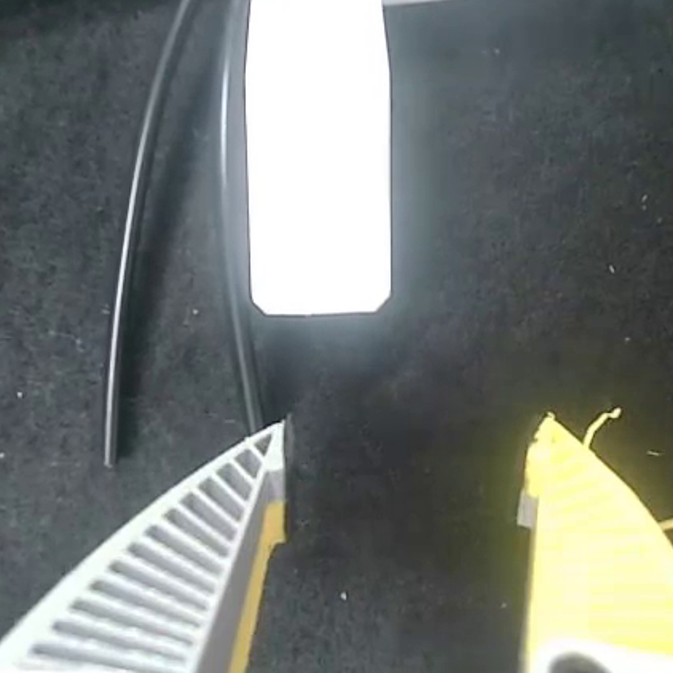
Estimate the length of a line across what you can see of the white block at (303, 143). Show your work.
Actual size ≈ 2.1 cm
Edge pixels: (247, 143), (389, 143)
Apparent size = 389 - 247 = 142 px
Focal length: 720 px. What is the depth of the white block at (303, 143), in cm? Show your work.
Distance from the camera = focal length · actual size / apparent size = 720 · 2.1 / 142 = 10.6 cm
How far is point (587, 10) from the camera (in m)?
0.13
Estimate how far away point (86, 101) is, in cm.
13.4
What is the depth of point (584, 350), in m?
0.14
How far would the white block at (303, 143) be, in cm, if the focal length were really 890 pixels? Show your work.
Distance from the camera = focal length · actual size / apparent size = 890 · 2.1 / 142 = 13.2 cm
